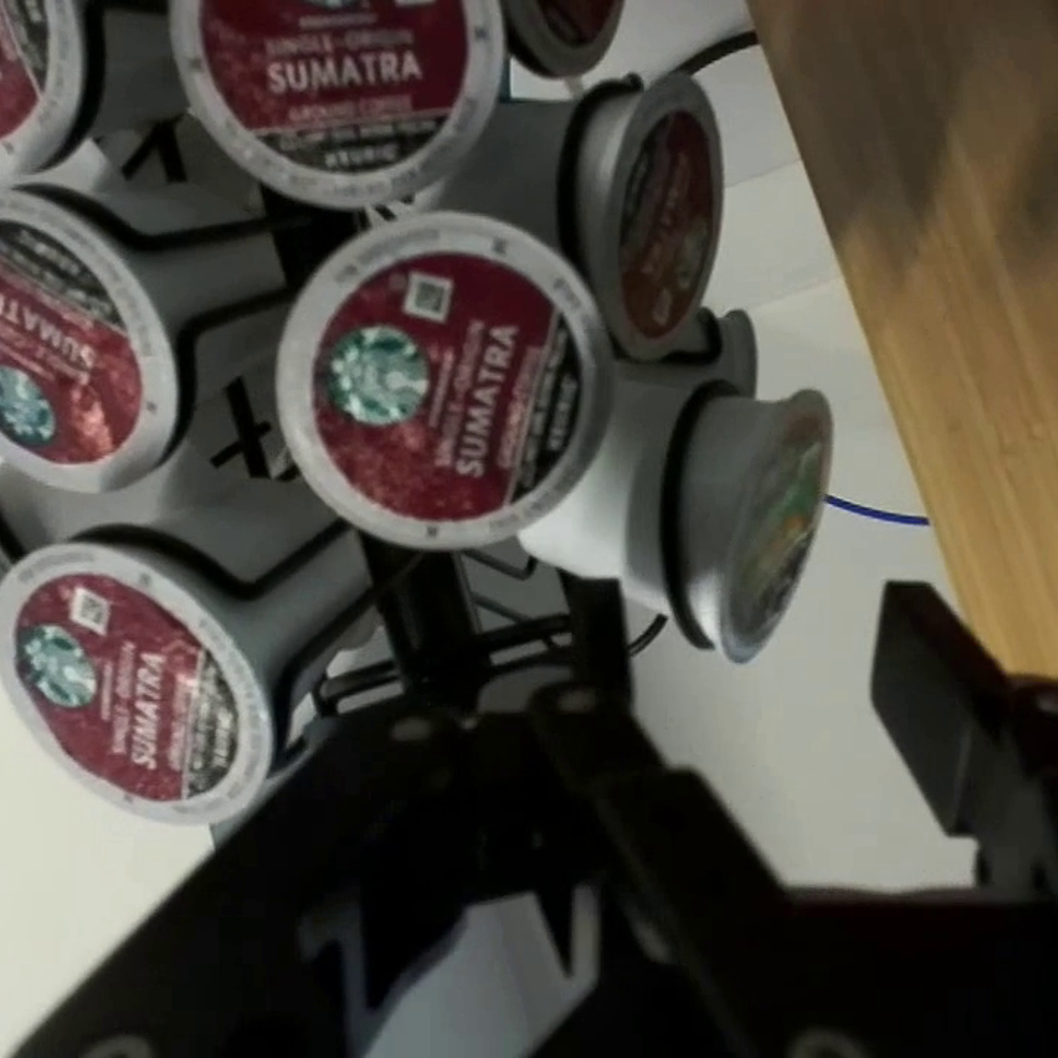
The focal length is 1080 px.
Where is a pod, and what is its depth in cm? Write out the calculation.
Pixel: (447, 365)
Opposite edges: (400, 543), (488, 221)
Apparent size = √((488 − 400)² + (543 − 221)²) = 334 px
Real size ≈ 5.1 cm
Distance from the camera = focal length × real size / apparent size = 1080 × 5.1 / 334 = 16.5 cm
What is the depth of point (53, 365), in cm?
17.2
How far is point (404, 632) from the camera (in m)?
0.219
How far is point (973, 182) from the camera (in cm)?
27.5
